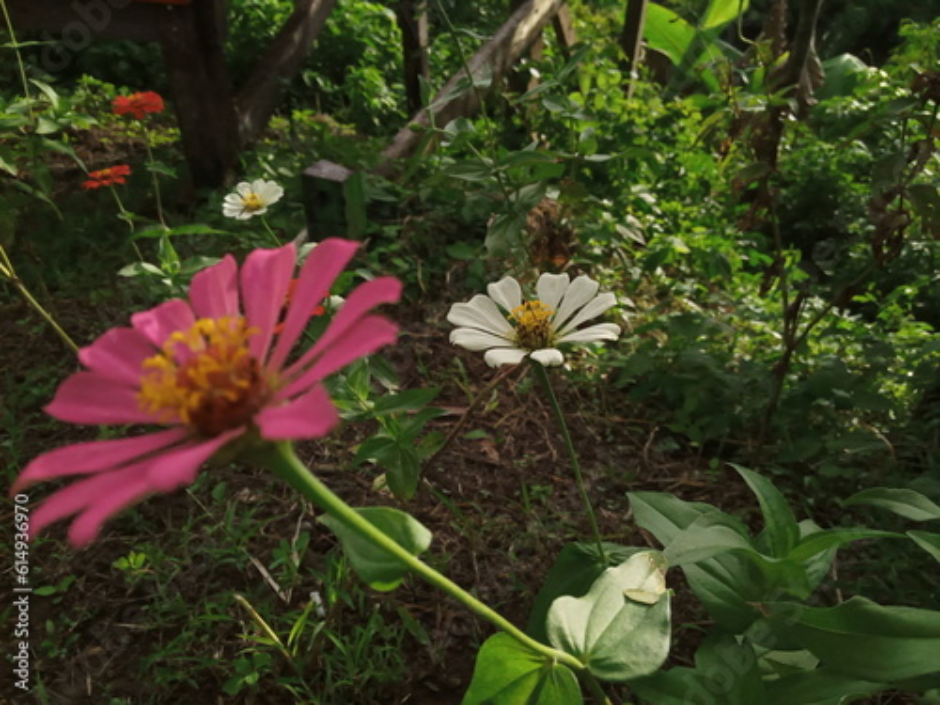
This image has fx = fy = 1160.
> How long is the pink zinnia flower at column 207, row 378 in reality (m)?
0.071 meters
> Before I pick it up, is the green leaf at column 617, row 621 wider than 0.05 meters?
No
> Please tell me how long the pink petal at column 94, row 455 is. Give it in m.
0.027 meters
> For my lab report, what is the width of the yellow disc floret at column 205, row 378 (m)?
0.021 meters
